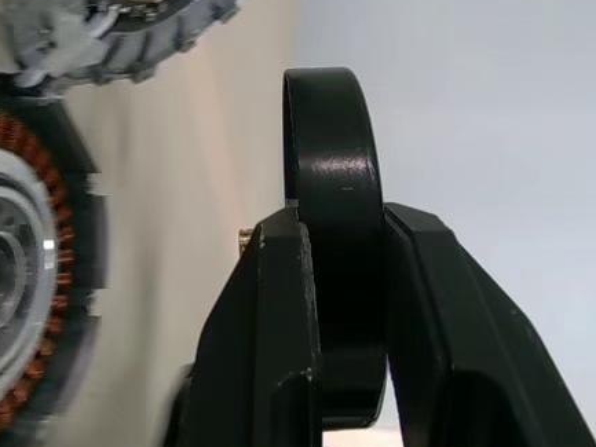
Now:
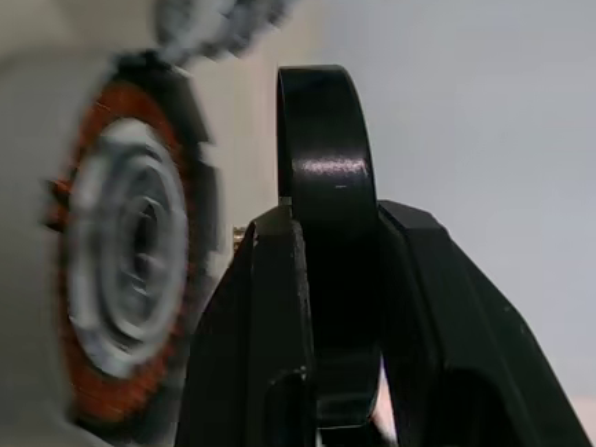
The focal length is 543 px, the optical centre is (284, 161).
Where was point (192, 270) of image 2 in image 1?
[63, 307]
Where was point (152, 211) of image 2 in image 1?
[5, 244]
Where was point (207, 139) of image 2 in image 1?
[93, 169]
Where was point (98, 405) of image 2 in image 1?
out of view
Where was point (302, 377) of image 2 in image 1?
on the gripper
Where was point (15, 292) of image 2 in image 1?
out of view
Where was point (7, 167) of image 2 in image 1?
out of view
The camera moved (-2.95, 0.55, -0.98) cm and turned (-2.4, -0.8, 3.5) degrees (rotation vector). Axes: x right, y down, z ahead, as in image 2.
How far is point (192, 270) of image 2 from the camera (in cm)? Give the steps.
Same point in image 1: (63, 307)
Lens distortion: small
Corrected for the turn = (63, 307) rotated by (2.4, 0.8, -3.5) degrees = (83, 295)
Shift in x = 83 - 192 = -109 px
Pixels from centre = 83 - 284 = -201 px
Depth = (focal length * move right - pixels from centre * move ahead) / shift = (543 * (-2.95) - (-201) * (-0.98)) / (-109) = (-1601.85 - 196.98) / (-109) = -1798.83 / (-109) = 16.5 cm
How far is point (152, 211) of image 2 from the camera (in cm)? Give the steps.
Same point in image 1: (5, 244)
Lens distortion: small
Corrected for the turn = (5, 244) rotated by (2.4, 0.8, -3.5) degrees = (21, 237)
Shift in x = 21 - 152 = -131 px
Pixels from centre = 21 - 284 = -263 px
Depth = (focal length * move right - pixels from centre * move ahead) / shift = (543 * (-2.95) - (-263) * (-0.98)) / (-131) = (-1601.85 - 257.74) / (-131) = -1859.59 / (-131) = 14.2 cm
